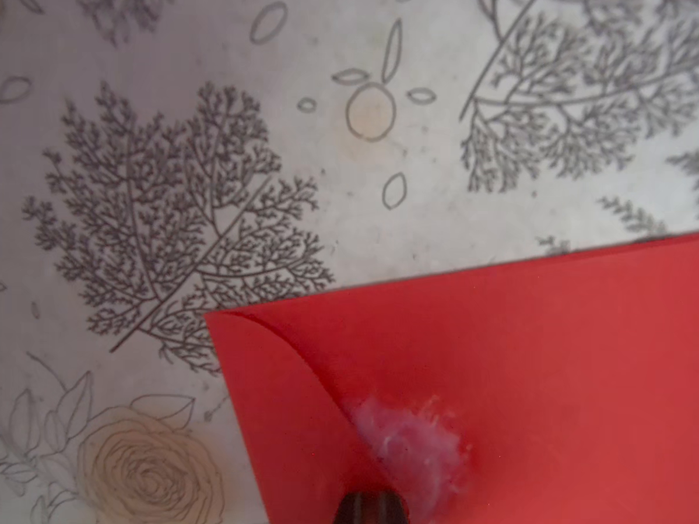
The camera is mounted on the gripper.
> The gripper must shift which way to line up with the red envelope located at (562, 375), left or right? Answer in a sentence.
Compared with the jaws, the red envelope located at (562, 375) is off to the right.
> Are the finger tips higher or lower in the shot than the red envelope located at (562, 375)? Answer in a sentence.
In the shot, the finger tips appear lower than the red envelope located at (562, 375).
